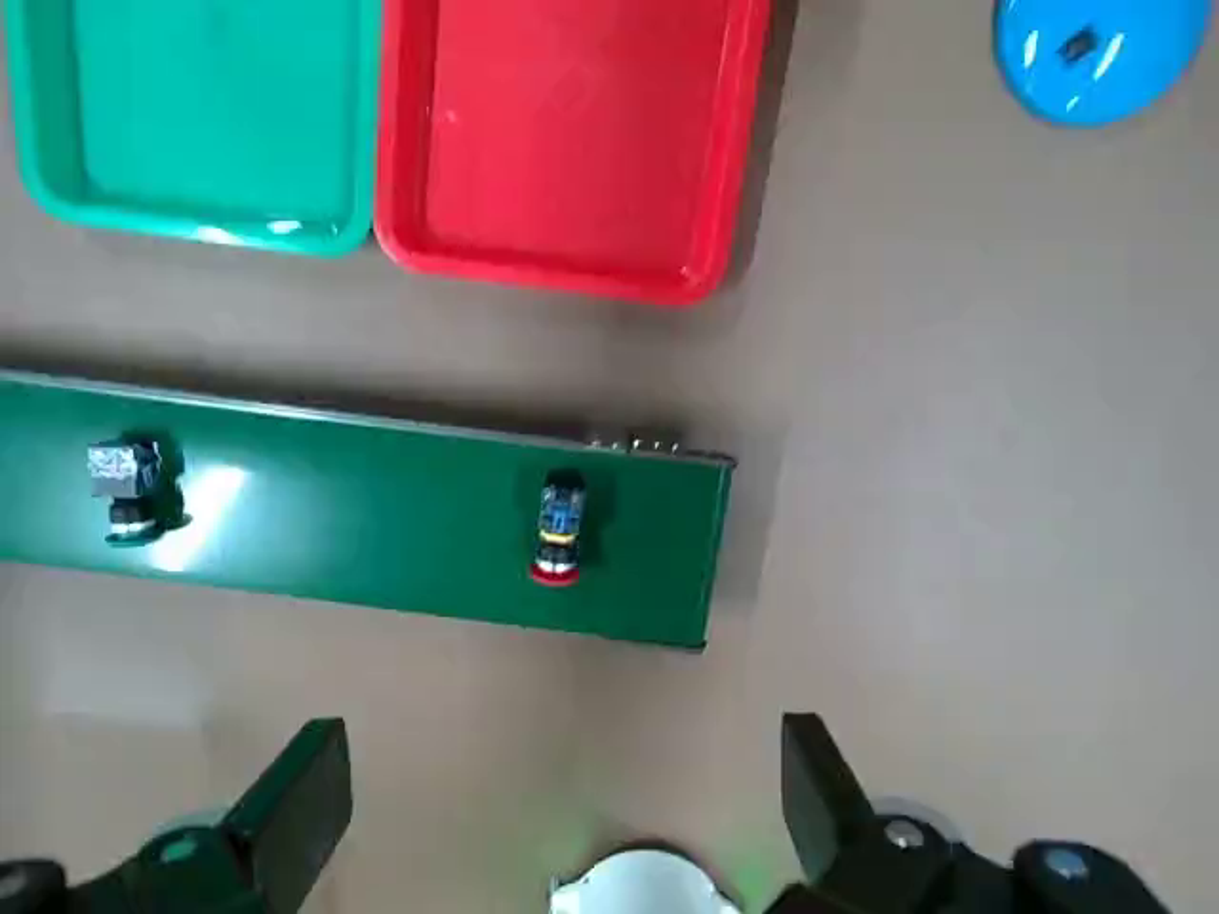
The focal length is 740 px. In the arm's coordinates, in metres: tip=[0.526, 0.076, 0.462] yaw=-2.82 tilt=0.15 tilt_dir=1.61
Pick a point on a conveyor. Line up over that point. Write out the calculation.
Conveyor: at (360, 515)
Spot straight below the gripper: (626, 383)
Gap right in the image ~ -0.202 m
Gap up in the image ~ -0.091 m
Image right, in the arm's axes = (cos(yaw), sin(yaw)) = (cos(-2.82), sin(-2.82)) = (-0.949, -0.316)
Image up, in the arm's axes = (-sin(yaw), cos(yaw)) = (0.316, -0.949)
Move = gap right * image right + gap up * image up = -0.202 * (-0.949, -0.316) + (-0.091) * (0.316, -0.949) = (0.163, 0.150) m
New position = tip + move = (0.526, 0.076) + (0.163, 0.150) = (0.689, 0.226) m
Length of the move = sqrt(0.163**2 + 0.150**2) = 0.222 m
Lined up already (within 0.02 m)? 0.222 >= 0.02, so no
